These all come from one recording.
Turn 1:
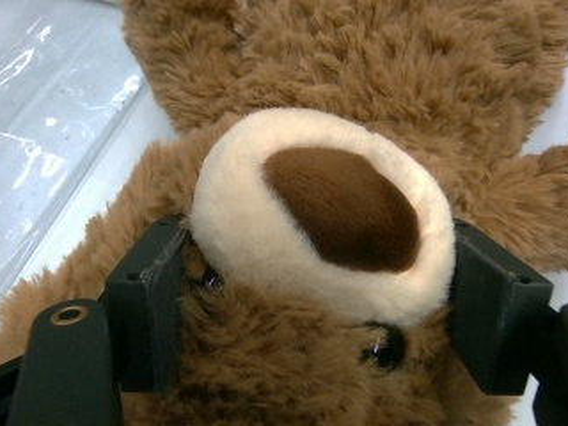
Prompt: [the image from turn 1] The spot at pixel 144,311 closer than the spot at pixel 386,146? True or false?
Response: True

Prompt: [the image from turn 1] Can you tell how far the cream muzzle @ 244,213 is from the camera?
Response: 0.084 m

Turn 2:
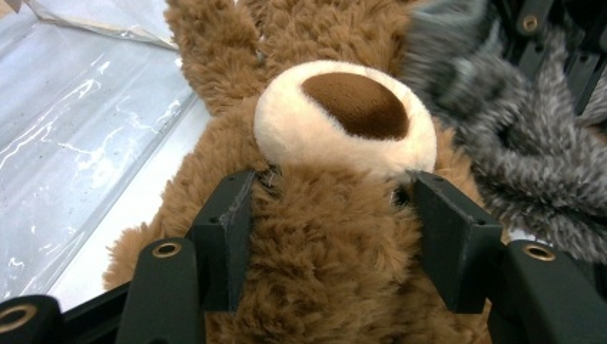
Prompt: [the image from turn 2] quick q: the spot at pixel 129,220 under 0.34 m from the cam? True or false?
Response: True

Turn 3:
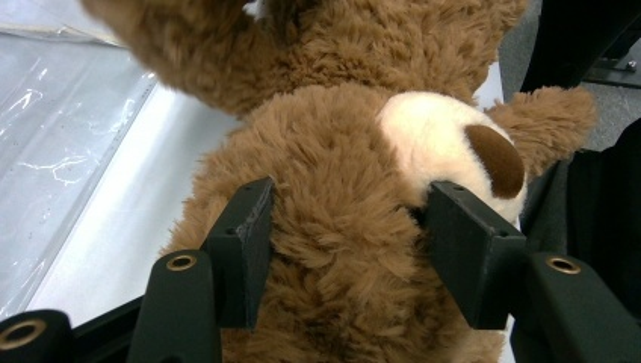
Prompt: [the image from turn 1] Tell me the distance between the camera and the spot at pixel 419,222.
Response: 0.086 m

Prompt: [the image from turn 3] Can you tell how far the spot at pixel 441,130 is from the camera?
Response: 0.095 m

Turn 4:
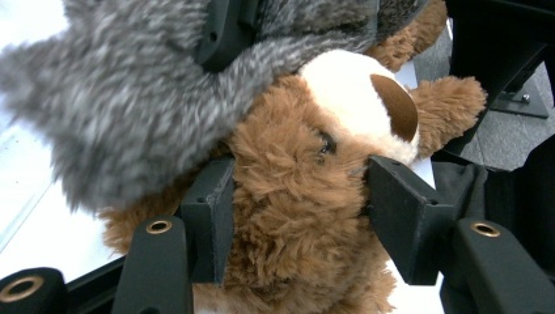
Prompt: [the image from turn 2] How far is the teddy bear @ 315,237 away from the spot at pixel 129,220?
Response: 0.158 m

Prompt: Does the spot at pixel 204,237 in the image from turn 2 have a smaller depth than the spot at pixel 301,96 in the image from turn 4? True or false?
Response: True

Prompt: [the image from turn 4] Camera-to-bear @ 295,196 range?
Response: 0.096 m

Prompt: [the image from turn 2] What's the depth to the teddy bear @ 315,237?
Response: 0.086 m

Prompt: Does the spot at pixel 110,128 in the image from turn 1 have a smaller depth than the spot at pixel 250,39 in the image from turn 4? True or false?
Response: False

